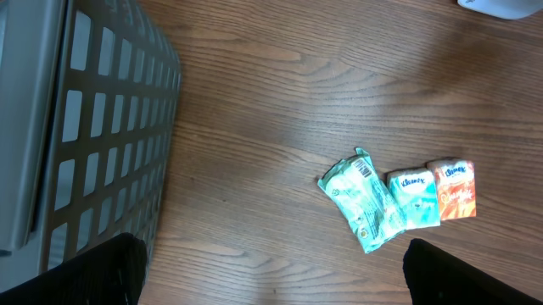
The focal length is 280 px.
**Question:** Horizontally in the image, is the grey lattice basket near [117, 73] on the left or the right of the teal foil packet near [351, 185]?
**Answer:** Left.

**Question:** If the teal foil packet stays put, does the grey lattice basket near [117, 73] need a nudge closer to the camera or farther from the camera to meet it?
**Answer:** Farther.

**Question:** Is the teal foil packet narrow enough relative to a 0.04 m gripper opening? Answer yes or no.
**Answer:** No.

